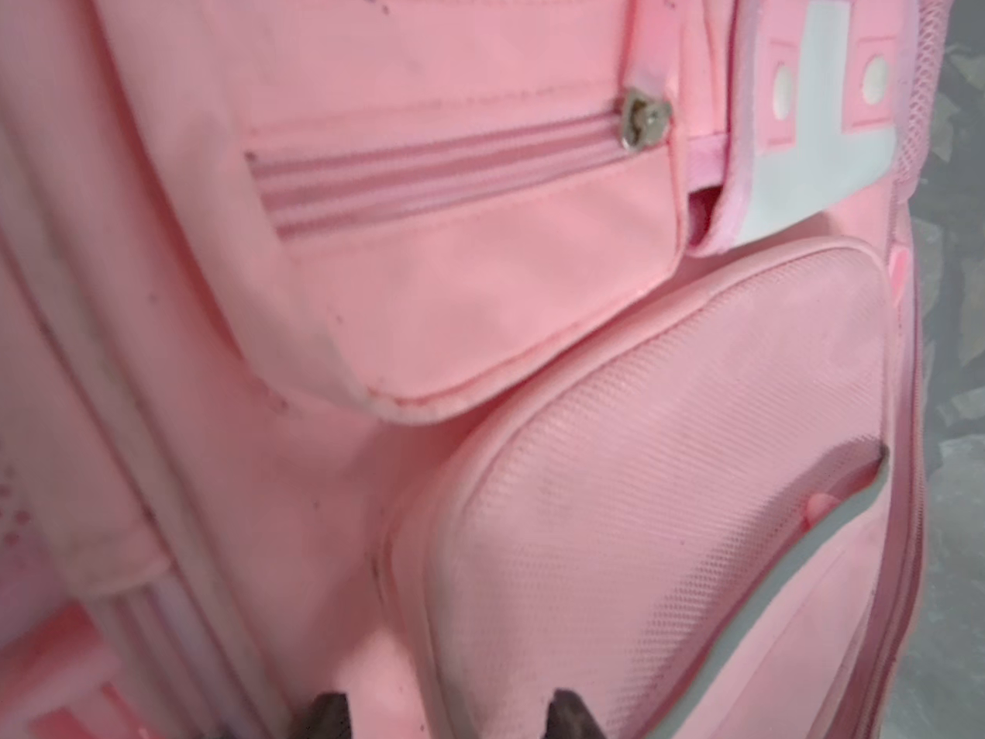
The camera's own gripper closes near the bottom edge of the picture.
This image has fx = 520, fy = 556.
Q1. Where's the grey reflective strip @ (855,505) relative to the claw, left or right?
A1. right

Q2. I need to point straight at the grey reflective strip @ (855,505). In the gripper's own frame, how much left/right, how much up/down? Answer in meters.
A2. right by 0.153, then down by 0.025

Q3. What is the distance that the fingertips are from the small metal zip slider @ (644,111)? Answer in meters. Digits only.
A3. 0.118

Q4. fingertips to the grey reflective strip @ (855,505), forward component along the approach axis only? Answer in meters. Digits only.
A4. 0.098

